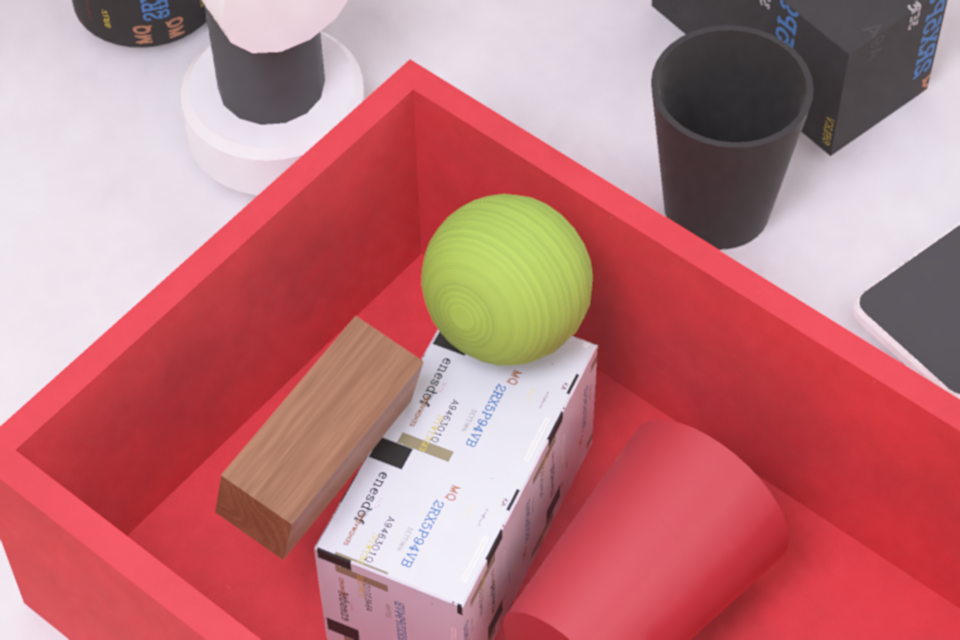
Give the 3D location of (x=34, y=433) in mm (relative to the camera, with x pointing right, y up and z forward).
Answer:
(-172, -44, 867)

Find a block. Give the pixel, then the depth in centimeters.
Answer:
[318,437], 86.6 centimeters

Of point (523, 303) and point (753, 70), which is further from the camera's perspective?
point (753, 70)

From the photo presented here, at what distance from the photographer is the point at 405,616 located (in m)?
0.893

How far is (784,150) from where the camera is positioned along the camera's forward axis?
1004mm

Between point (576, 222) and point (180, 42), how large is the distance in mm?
292

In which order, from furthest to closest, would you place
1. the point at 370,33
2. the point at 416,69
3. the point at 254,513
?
the point at 370,33, the point at 416,69, the point at 254,513

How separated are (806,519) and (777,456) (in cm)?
3.2

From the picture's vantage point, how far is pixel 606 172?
3.583ft

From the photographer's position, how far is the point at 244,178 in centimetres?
107.3

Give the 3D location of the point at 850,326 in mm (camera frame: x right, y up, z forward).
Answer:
(171, -3, 1038)

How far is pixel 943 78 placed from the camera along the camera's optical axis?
112.5cm

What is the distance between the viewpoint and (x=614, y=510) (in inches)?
35.31

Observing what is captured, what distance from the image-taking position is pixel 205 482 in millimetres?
989

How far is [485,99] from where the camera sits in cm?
112.0

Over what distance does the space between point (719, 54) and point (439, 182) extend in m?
0.146

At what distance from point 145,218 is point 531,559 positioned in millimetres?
265

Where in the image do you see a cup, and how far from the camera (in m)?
[727, 106], 1.060 m
